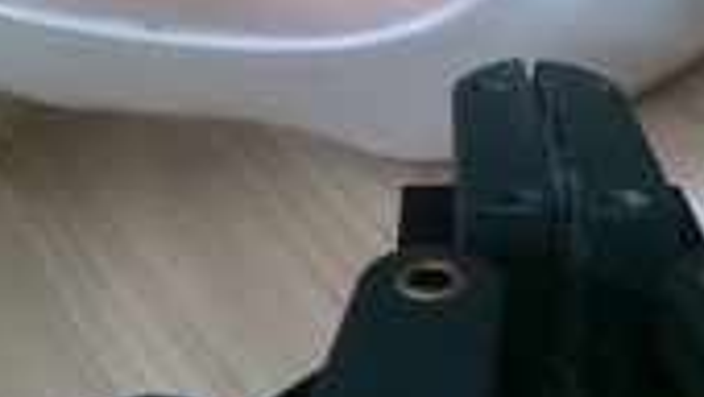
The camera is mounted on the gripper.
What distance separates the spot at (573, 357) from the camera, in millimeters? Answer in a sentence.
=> Along the camera's viewing axis, the spot at (573, 357) is 79 mm out.
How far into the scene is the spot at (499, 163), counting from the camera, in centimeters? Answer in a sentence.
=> The z-distance from the camera to the spot at (499, 163) is 8.3 cm.
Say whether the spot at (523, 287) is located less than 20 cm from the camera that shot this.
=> Yes.
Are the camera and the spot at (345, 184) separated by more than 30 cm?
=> No.
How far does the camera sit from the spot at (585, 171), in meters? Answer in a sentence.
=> The estimated depth of the spot at (585, 171) from the camera is 0.081 m.
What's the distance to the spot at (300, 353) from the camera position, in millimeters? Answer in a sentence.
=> In this image, the depth of the spot at (300, 353) is roughly 157 mm.
